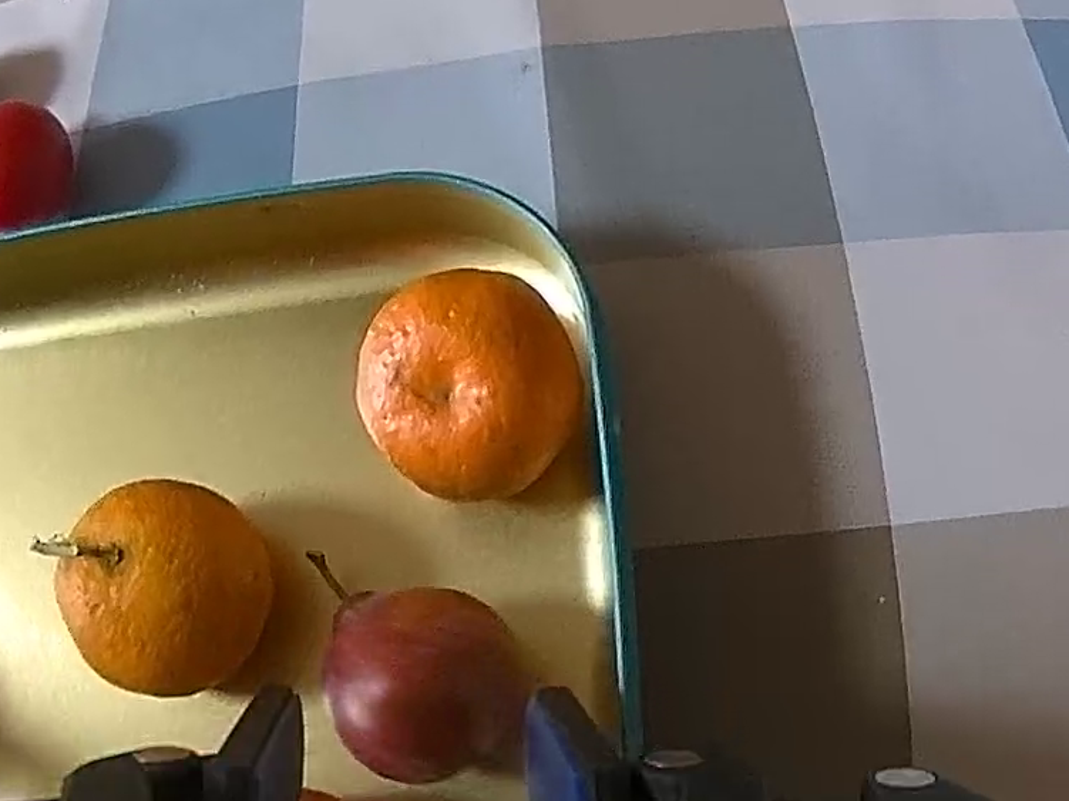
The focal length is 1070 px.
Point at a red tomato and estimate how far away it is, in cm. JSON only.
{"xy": [13, 151], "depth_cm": 24.9}
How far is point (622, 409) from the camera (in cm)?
21.9
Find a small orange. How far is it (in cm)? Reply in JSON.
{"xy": [162, 575], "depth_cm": 19.1}
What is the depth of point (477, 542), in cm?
21.6
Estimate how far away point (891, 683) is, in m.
0.189
